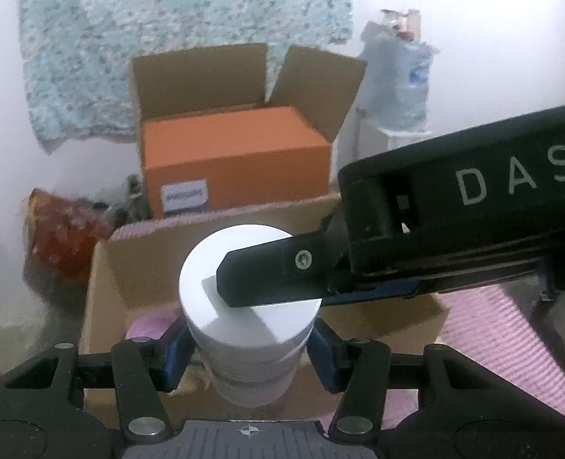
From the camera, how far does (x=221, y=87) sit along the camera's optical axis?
3.222ft

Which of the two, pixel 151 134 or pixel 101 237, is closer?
pixel 151 134

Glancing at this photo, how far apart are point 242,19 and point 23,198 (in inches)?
39.77

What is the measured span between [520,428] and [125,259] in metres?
0.40

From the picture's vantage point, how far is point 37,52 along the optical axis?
3.143 ft

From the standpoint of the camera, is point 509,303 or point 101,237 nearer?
point 509,303

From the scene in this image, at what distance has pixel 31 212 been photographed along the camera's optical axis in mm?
890

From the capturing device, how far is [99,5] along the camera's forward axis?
0.95 meters

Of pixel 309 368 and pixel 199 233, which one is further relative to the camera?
pixel 199 233

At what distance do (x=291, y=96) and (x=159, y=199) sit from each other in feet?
1.59

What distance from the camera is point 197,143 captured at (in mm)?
730

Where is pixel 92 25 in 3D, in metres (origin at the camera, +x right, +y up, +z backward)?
(-0.661, 0.747, -0.979)

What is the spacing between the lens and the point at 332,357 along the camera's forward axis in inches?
4.16

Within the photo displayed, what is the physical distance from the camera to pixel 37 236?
0.85 m

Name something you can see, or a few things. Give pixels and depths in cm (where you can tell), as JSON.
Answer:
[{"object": "water bottle", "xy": [399, 78]}, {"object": "white jar", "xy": [251, 313], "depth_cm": 11.1}, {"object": "orange box", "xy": [231, 158], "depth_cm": 70.5}]

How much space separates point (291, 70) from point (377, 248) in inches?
40.05

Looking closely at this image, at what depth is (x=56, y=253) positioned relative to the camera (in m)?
0.85

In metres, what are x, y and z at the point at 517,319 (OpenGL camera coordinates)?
(0.326, -0.119, -0.396)
